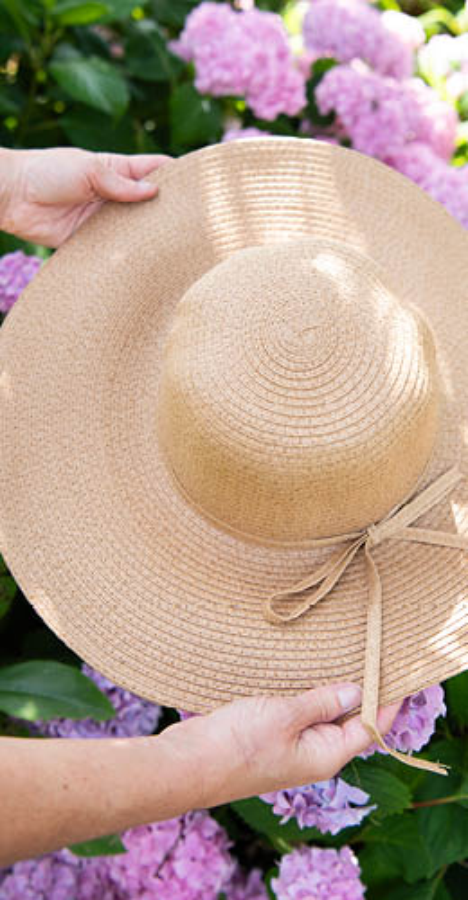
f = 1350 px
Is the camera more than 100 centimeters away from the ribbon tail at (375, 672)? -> No
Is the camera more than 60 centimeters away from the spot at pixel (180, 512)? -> Yes
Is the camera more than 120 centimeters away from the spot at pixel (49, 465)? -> No
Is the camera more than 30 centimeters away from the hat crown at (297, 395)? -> Yes
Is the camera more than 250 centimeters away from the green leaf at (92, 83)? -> No
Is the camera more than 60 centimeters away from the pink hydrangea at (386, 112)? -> Yes
